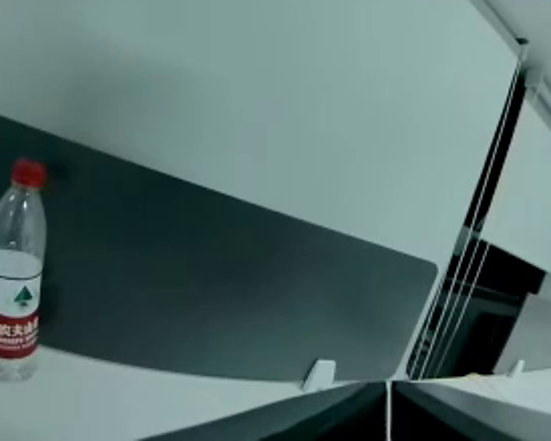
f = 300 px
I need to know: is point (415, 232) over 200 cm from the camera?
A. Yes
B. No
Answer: B
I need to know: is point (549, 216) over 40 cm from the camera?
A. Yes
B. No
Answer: A
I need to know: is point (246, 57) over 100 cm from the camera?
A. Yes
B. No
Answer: B
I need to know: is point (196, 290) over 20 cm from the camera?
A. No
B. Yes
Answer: B
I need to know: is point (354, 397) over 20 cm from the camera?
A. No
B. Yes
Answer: A
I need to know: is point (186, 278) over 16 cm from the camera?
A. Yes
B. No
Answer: A
